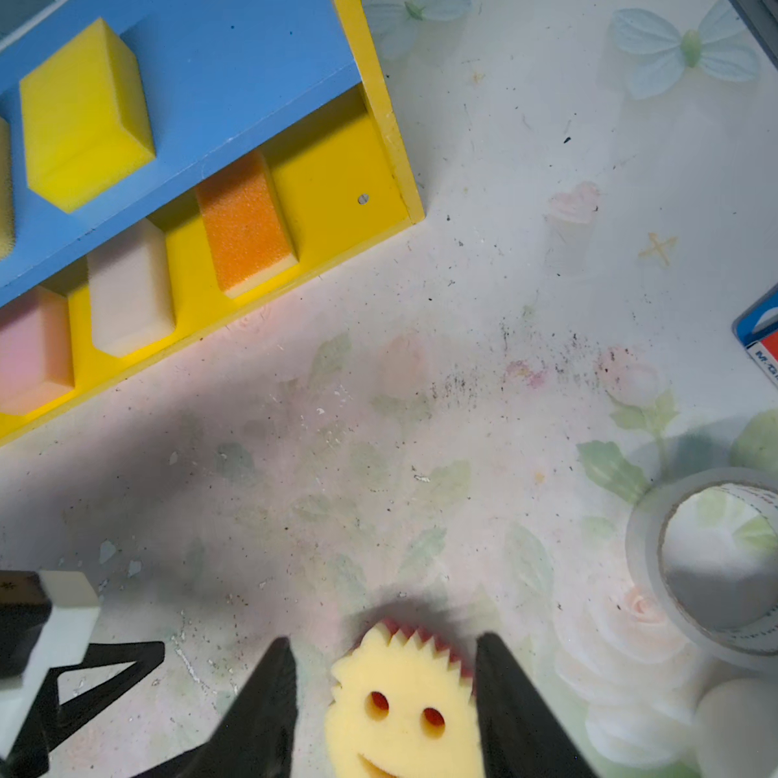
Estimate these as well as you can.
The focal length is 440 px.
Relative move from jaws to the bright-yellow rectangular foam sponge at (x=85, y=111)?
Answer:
Move the gripper 6.4 in left, 4.6 in up and 9.2 in forward.
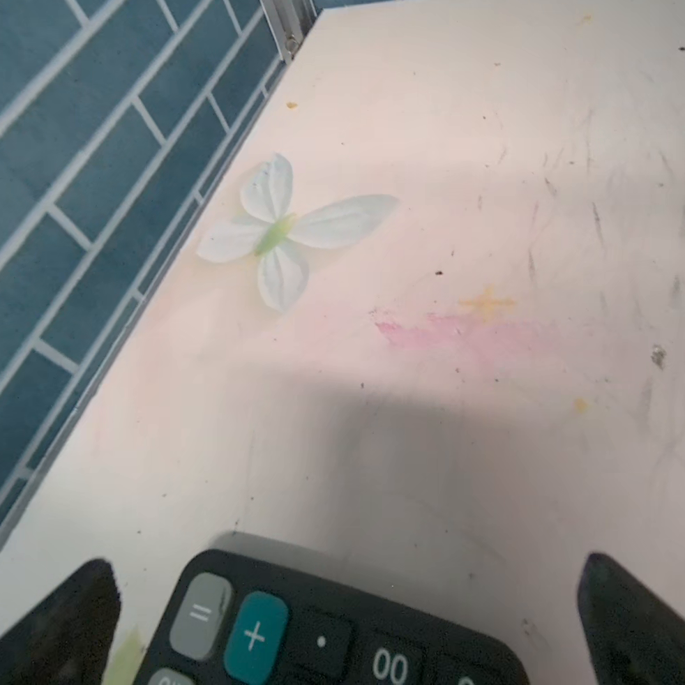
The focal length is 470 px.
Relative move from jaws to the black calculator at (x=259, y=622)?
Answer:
Move the gripper 1.0 in left, 2.7 in down and 1.3 in forward.
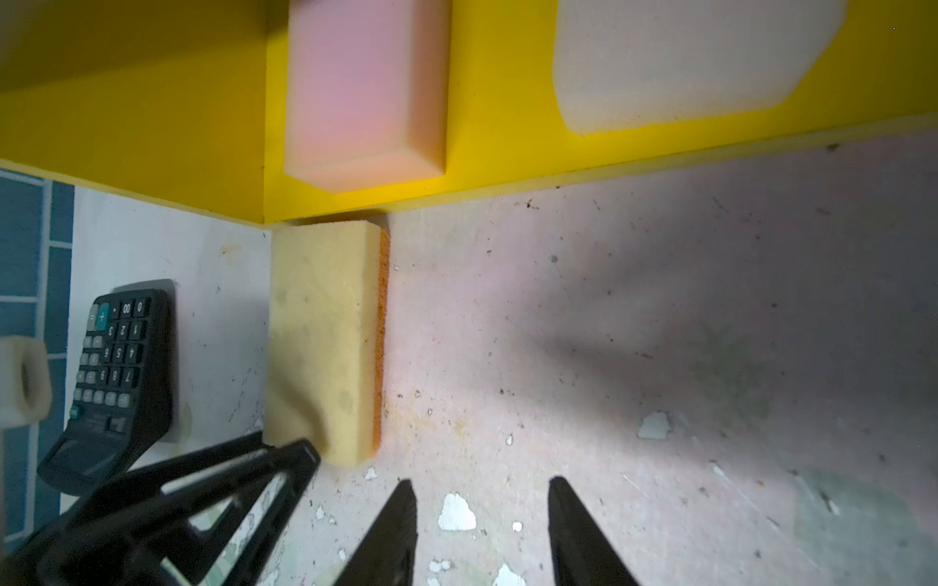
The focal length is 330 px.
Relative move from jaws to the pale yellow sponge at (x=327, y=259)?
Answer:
Move the gripper 2.9 in left, 1.3 in up and 3.9 in forward.
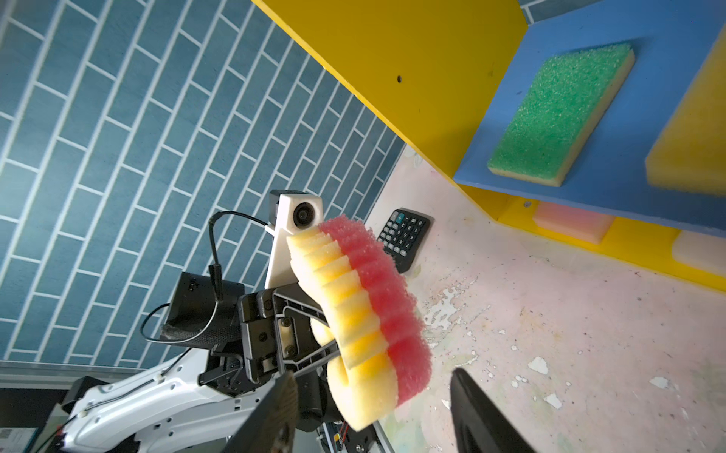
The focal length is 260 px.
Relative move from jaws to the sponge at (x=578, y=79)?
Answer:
Move the gripper 7.5 in right, 4.1 in up and 7.9 in forward.
